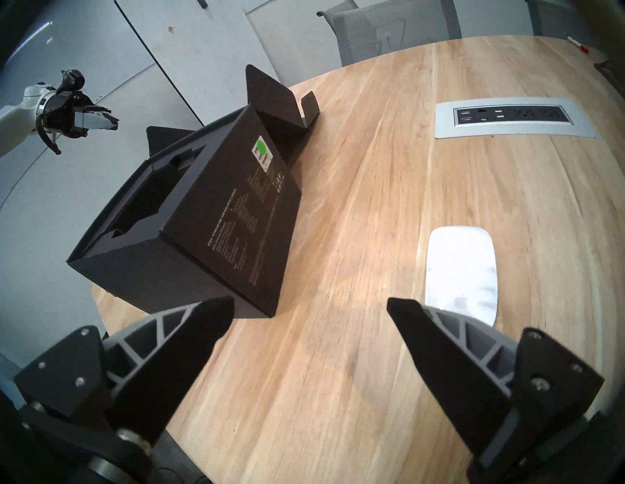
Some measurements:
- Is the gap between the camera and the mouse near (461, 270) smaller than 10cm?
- No.
